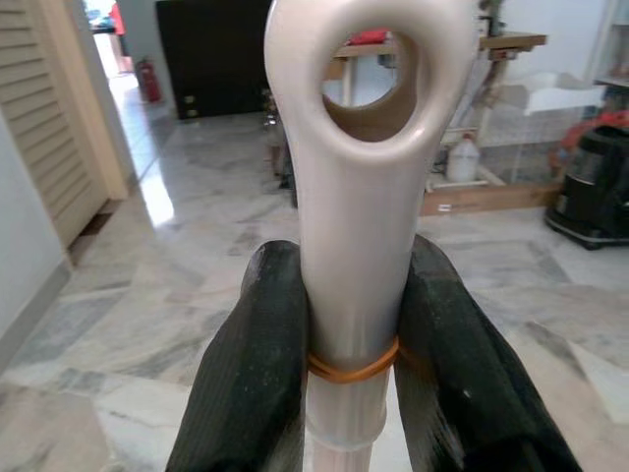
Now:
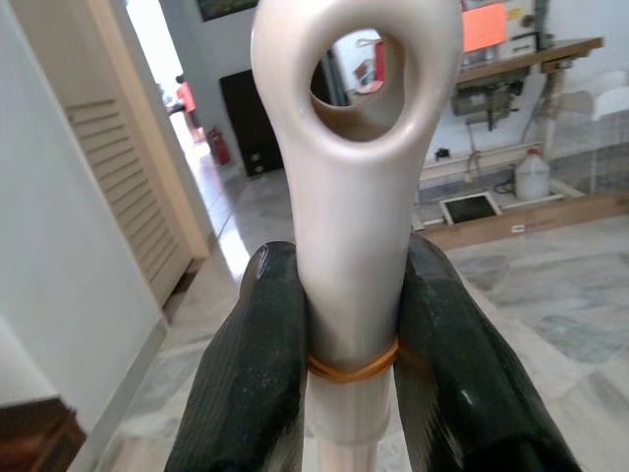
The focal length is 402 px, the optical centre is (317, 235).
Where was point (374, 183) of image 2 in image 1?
moved
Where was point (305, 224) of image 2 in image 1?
moved
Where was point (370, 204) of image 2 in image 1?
moved
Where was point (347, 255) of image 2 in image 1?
moved
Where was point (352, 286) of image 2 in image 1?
moved
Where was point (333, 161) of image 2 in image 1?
moved
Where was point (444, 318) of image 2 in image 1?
on the gripper
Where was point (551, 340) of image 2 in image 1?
hidden
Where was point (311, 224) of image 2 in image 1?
moved
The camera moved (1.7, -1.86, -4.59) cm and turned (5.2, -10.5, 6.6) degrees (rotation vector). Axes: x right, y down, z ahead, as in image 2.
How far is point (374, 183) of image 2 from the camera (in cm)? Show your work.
In image 1: it moved, so can't triangulate
Estimated depth ≈ 6.1 cm
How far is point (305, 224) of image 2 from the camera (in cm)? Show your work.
In image 1: it moved, so can't triangulate
Estimated depth ≈ 6.9 cm
